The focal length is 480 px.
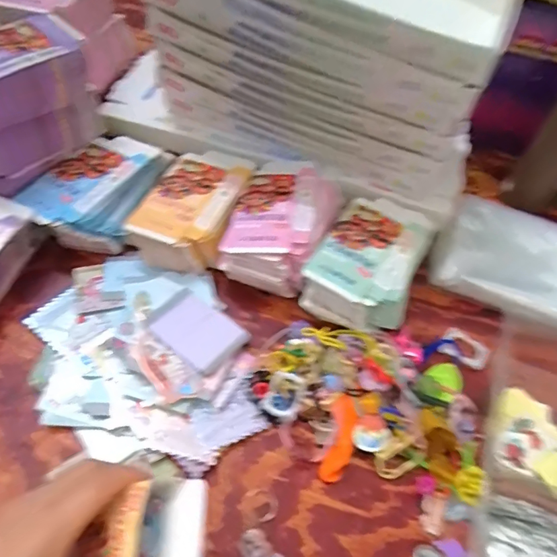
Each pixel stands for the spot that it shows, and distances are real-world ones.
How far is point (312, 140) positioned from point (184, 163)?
0.490 ft

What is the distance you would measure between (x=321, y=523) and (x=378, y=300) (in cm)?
20.4

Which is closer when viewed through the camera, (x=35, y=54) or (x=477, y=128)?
(x=35, y=54)

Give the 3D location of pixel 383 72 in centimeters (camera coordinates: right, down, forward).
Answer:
(9.7, -18.9, 43.8)

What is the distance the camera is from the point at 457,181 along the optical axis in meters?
0.59

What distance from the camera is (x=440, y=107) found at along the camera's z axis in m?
0.45

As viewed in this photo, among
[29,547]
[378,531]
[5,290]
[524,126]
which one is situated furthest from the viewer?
[524,126]

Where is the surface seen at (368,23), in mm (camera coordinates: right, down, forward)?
(76, -217, 404)

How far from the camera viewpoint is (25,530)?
0.936ft

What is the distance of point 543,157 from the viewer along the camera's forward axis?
561mm

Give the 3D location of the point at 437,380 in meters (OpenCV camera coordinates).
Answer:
(0.150, 0.096, 0.448)

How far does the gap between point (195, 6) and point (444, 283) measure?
0.38 m

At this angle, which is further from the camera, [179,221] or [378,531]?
[179,221]

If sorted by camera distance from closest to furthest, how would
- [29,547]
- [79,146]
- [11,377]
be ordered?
[29,547] < [11,377] < [79,146]

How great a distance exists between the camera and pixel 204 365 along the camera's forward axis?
0.44 m

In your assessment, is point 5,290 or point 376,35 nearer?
point 376,35

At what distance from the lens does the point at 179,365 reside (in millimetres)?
440

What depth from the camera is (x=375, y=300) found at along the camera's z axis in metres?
0.46

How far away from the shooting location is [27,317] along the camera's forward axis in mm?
469

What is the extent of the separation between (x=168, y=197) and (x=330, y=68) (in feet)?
0.70

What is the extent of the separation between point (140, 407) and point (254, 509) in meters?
0.13

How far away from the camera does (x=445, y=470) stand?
0.42m

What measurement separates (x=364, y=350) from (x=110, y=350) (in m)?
0.25
